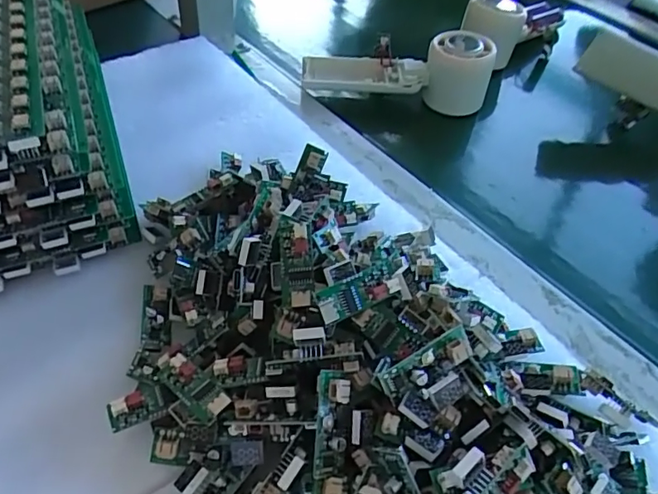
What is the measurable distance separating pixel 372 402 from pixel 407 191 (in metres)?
0.219

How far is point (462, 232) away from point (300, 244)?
0.175 meters

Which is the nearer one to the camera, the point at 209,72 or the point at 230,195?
the point at 230,195

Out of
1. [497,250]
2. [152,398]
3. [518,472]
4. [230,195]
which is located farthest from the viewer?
[497,250]

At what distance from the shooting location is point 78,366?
0.874 ft

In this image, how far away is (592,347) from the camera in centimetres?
32.2

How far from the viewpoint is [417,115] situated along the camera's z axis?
51.6 cm

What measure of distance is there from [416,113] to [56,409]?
0.391 metres

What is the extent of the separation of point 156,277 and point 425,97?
30.6 cm

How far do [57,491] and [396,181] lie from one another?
11.49 inches

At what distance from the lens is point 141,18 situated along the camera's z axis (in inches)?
23.27

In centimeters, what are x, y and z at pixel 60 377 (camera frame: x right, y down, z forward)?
(-13.0, 6.3, 26.4)

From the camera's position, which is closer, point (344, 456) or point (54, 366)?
point (344, 456)

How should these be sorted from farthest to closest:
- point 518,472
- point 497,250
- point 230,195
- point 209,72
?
point 209,72 > point 497,250 > point 230,195 > point 518,472

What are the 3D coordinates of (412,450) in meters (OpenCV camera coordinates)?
(0.031, 0.076, 0.204)

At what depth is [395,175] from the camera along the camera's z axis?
417mm

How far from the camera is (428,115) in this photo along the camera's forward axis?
1.687 ft

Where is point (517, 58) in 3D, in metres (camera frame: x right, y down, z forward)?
(0.193, -0.193, 0.557)

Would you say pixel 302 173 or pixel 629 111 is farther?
pixel 629 111

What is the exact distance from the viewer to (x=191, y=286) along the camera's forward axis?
0.275m

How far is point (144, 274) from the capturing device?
29.6 cm

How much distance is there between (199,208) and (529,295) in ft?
0.692

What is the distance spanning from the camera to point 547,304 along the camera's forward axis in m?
0.341
